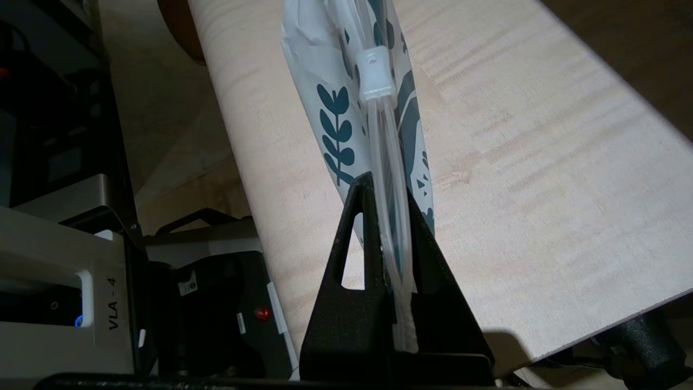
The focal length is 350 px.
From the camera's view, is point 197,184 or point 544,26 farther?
point 197,184

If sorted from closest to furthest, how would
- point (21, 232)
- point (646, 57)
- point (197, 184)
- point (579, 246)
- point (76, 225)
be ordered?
point (579, 246)
point (646, 57)
point (21, 232)
point (76, 225)
point (197, 184)

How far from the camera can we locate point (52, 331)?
0.313 metres

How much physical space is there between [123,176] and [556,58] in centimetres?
54.9

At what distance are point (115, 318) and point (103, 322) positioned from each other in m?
0.016

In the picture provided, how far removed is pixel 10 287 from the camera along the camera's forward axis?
38.5 centimetres

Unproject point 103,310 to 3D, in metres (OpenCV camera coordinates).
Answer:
(-0.272, 0.128, 0.379)

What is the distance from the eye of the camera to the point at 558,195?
163 millimetres

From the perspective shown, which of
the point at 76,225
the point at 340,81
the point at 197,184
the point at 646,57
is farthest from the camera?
the point at 197,184

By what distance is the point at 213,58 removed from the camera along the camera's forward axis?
0.834 ft

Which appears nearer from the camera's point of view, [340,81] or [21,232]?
[340,81]

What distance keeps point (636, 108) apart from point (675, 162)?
32mm

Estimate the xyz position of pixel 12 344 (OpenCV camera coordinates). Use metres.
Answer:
(-0.271, 0.121, 0.276)

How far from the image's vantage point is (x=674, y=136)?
0.162 metres

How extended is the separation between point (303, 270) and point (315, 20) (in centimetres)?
11.4

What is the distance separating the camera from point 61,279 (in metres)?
0.376

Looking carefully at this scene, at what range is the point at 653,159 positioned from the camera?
0.526 ft

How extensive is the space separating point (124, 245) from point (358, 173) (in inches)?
17.75

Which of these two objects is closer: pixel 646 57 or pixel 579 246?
pixel 579 246

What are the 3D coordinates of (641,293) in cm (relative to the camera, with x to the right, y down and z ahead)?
(12.1, 4.1, 14.2)

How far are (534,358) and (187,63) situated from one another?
162.3 cm

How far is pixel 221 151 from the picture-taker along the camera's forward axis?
4.015ft

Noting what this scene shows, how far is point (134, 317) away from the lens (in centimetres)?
41.5
